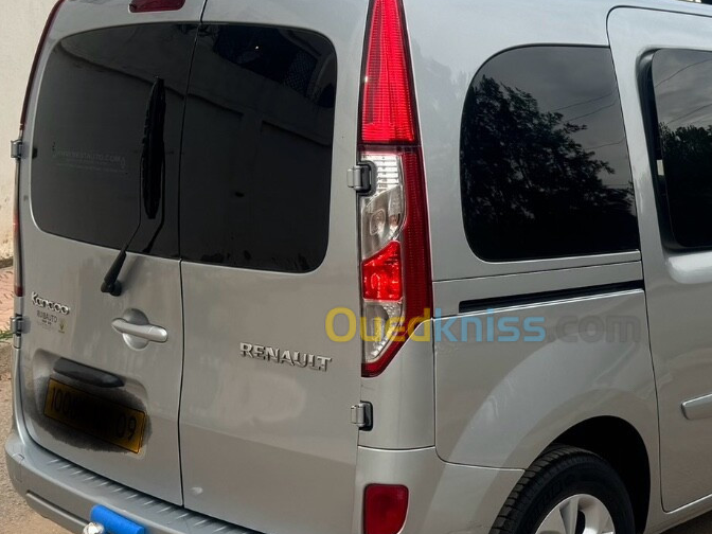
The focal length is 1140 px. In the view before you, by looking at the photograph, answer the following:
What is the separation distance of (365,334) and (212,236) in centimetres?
54

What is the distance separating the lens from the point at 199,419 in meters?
2.99

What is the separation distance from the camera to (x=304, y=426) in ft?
9.06

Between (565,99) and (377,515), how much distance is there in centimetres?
122

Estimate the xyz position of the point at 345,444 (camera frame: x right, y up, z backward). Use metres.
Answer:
(-0.02, -0.42, -2.69)

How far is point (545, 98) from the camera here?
3001mm

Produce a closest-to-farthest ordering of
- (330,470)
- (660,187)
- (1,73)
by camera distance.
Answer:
(330,470) < (660,187) < (1,73)

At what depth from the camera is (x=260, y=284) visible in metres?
2.82

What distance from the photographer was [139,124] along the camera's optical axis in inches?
125

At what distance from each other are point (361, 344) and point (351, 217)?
0.29 meters

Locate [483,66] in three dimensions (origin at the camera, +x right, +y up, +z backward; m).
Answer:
(0.32, 0.50, -2.86)

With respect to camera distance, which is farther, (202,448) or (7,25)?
(7,25)

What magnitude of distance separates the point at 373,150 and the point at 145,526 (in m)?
1.20

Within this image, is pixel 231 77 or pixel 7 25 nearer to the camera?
pixel 231 77

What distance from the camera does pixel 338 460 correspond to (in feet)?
8.86

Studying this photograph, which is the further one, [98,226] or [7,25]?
[7,25]

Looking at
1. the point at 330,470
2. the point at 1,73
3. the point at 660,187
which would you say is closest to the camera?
the point at 330,470

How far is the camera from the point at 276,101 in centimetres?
283

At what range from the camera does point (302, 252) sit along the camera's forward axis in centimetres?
275

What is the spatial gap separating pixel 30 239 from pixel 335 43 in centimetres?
137

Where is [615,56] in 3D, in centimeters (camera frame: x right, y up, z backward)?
(74, 60, -324)

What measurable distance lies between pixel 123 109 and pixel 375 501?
1.32m

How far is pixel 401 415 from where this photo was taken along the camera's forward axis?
2.64 meters
